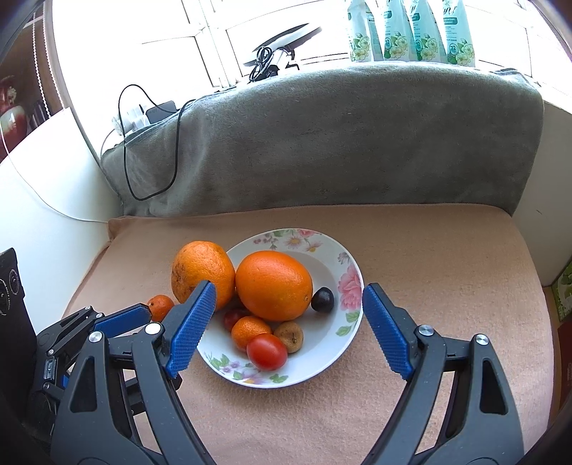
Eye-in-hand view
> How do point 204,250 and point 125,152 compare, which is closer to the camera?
Point 204,250
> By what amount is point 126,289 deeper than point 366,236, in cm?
Around 5.5 cm
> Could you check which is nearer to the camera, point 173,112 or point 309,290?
Point 309,290
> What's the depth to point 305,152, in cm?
Around 24.2 cm
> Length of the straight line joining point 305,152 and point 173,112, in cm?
Around 27.5 cm
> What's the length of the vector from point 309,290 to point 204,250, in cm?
Around 9.9 cm
